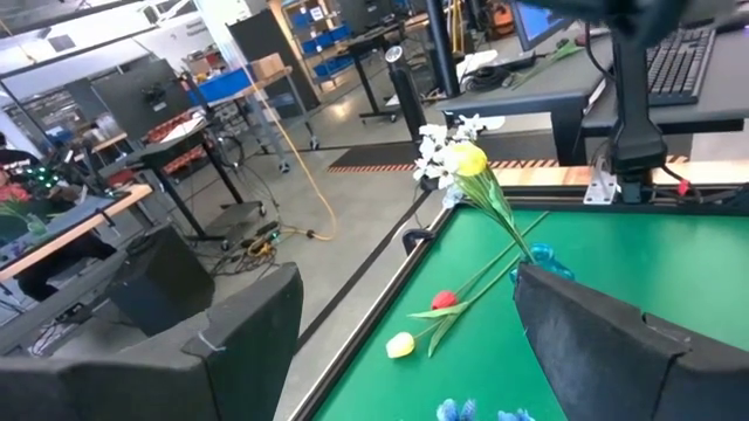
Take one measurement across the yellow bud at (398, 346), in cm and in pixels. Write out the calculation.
Real size ~ 5.0 cm
Edges: (386, 352), (413, 339)
Size in pixels = sqrt((413 - 386)**2 + (352 - 339)**2) = 30 px
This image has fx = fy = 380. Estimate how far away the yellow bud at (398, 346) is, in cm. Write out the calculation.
Depth = focal length * real size / size in pixels = 380 * 5.0 / 30 = 63.3 cm
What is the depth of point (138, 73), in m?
2.797
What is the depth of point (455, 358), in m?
0.583
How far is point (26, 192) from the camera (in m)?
2.413
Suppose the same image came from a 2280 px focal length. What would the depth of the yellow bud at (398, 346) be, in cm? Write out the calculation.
Depth = focal length * real size / size in pixels = 2280 * 5.0 / 30 = 380.0 cm
